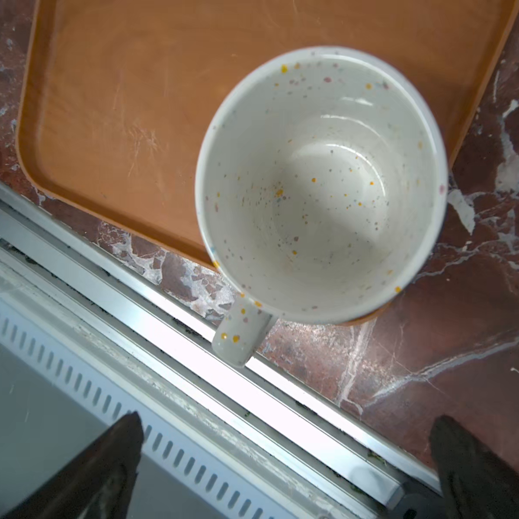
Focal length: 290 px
1. What's the forward offset of the white cup @ <320, 180> from the fingertips along the tool axis?
Along where the gripper points, the separation between its tips and the white cup @ <320, 180> is 0.125 m.
2. Should the end effector go left or right so it's aligned with the white cup @ <320, 180>?
To grasp the white cup @ <320, 180>, the jaws have to slide right.
3. Along the gripper's own up/down axis, how far is the white cup @ <320, 180> from the gripper's pointing line?
The up/down move of the end effector in its own frame that lines it up with the white cup @ <320, 180> is 0.047 m up.
